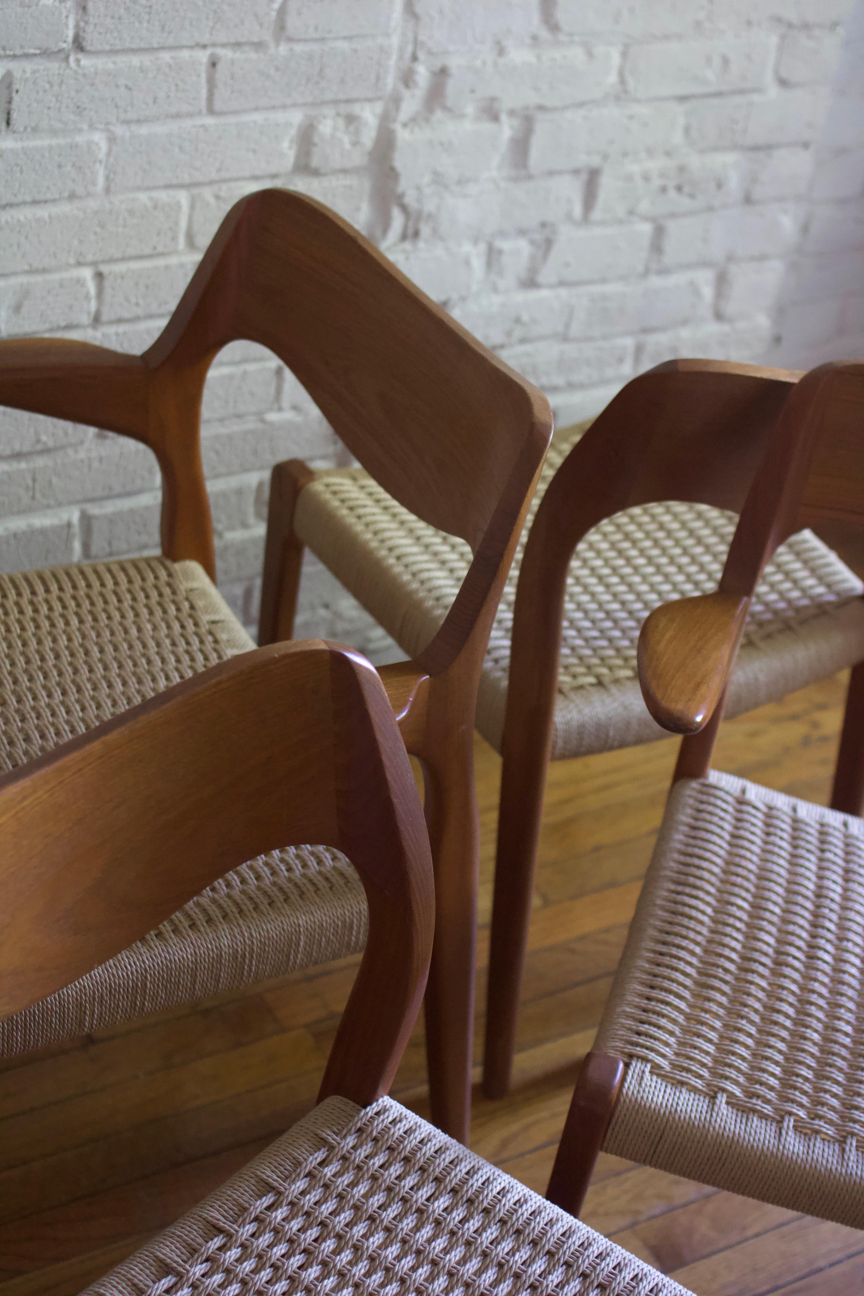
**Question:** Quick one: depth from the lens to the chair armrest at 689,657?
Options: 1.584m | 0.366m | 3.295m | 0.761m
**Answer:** 1.584m

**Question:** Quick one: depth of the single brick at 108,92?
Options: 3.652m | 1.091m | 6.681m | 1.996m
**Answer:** 1.996m

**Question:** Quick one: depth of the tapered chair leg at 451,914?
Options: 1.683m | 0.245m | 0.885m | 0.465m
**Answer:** 1.683m

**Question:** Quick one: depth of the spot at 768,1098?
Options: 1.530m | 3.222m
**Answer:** 1.530m

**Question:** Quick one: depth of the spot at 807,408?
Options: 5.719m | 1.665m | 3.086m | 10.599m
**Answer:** 1.665m

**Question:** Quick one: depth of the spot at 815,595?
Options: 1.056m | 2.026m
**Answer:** 2.026m

